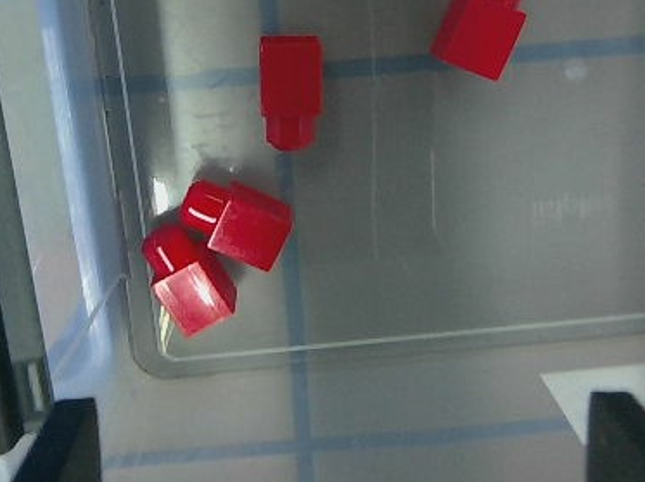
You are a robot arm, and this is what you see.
Side to side, the width of the red block seen at (246, 223) is about 37 mm.
The red block seen at (246, 223) is at a depth of 411 mm.
